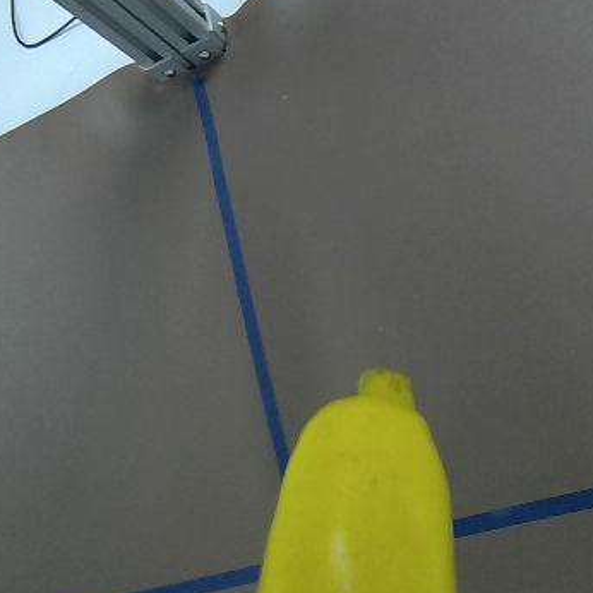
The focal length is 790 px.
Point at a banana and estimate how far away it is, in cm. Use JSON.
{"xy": [357, 588], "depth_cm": 13.0}
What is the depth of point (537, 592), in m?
0.430
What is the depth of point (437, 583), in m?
0.134
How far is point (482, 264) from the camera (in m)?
0.486
